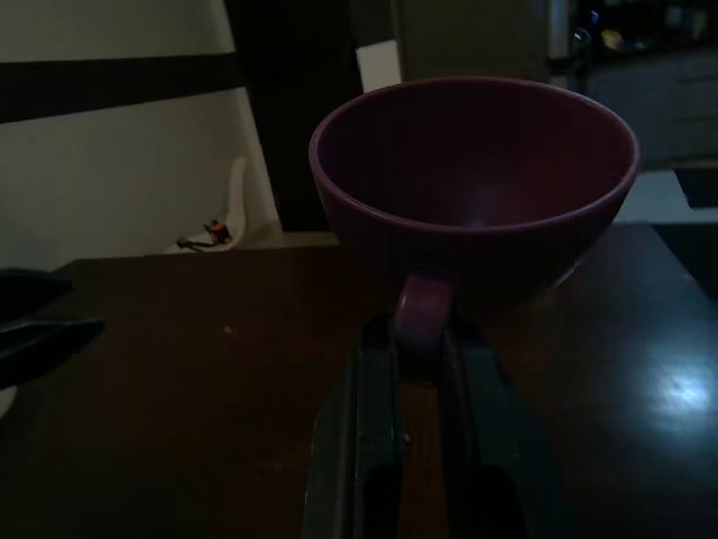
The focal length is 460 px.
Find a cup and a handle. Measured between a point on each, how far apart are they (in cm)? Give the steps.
Cup: pixel (477, 167), depth ~ 16.8 cm
Handle: pixel (423, 313), depth ~ 9.9 cm
Gap in the image plane ~ 5.5 cm
Depth gap = 16.8 - 9.9 = 6.9 cm
Straight-line distance = sqrt(gap in the image plane**2 + depth gap**2) = sqrt(5.5**2 + 6.9**2) = 8.8 cm
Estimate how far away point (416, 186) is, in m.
0.17
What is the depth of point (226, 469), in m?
0.31
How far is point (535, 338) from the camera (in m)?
0.39
